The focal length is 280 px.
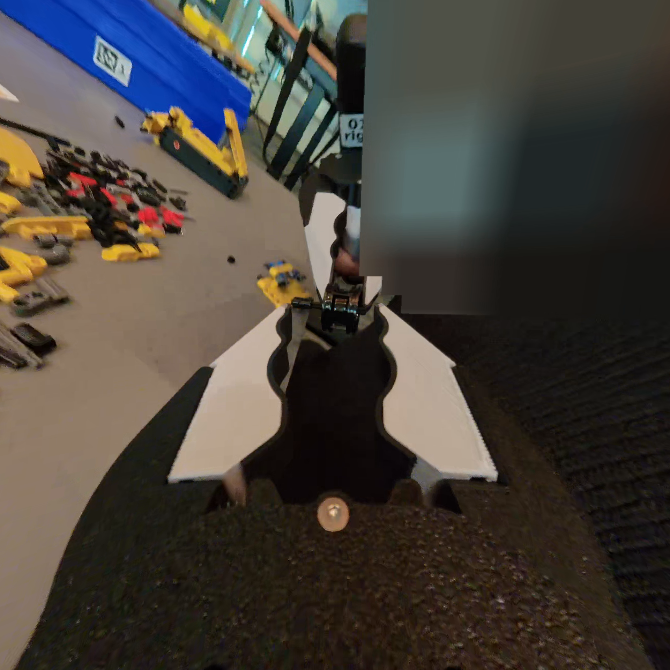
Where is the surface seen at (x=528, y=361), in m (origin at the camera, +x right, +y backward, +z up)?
(0.106, -0.154, -0.014)

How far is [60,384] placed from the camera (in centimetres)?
13.0

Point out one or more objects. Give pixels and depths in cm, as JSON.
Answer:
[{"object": "blue box", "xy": [145, 61], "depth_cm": 37.5}, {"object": "small black building-brick assembly", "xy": [339, 312], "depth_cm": 16.1}, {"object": "grey table", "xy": [163, 344], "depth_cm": 17.7}]

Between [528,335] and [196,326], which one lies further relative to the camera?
[196,326]

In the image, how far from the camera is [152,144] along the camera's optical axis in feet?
1.18

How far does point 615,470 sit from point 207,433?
0.537 ft

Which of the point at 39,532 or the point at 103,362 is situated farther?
the point at 103,362

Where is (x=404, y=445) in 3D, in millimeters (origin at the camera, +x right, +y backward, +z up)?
(17, -68, -27)

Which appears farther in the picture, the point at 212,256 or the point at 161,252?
the point at 212,256

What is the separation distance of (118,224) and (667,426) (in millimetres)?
349

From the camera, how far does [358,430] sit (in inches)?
8.17

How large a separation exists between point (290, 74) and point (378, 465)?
1773 millimetres

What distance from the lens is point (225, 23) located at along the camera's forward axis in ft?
15.49

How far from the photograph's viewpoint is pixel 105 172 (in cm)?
24.7

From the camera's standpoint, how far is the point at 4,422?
110mm

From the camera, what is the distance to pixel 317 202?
0.22 m

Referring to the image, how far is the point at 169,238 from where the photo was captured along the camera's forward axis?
0.829 ft

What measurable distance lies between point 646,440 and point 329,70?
1.77 metres
